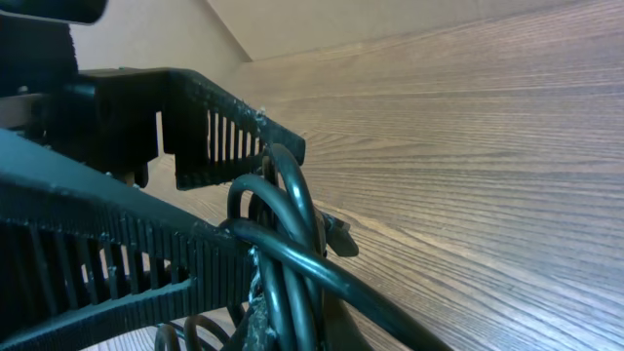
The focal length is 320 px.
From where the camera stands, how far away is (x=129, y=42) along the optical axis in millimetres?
812

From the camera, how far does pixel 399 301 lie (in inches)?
11.93

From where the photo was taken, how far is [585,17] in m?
0.388

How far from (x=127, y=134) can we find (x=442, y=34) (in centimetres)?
53.5

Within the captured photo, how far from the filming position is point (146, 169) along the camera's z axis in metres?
0.170

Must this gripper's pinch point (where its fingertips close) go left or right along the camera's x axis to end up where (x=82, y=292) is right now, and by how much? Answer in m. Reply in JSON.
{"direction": "left", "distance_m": 0.055}

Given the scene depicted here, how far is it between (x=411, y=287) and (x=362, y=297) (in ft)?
0.885

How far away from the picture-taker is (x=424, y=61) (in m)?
0.508

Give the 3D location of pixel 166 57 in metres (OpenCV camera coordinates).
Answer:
(-0.400, -0.327, 0.878)

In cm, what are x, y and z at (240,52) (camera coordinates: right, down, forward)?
(-22.3, -39.3, 101.9)

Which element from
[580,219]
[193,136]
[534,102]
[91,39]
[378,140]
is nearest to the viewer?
[193,136]

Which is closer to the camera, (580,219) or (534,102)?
(580,219)

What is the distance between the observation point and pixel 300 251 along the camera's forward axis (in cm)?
6.5

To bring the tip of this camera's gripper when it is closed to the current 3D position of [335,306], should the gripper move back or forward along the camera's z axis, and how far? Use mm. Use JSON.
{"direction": "back", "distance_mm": 23}

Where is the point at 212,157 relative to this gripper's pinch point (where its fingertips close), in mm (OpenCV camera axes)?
(-53, -44, 78)

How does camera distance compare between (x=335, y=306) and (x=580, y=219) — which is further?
(x=580, y=219)

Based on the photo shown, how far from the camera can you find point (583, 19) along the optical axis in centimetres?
38.8

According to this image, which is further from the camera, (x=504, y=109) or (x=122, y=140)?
(x=504, y=109)

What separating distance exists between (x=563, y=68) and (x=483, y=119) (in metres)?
0.101

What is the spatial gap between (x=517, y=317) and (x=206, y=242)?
27.6cm

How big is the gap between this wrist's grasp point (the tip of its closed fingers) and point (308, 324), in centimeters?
3.3

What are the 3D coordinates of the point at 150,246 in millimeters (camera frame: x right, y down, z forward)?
(-34, 15, 68)

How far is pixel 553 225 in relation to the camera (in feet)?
0.889

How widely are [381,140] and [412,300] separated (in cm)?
22.8

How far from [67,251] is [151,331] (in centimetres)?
48.9

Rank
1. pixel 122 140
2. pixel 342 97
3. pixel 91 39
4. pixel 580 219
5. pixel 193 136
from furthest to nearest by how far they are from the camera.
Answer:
pixel 91 39
pixel 342 97
pixel 580 219
pixel 193 136
pixel 122 140

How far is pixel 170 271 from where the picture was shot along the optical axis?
0.252 feet
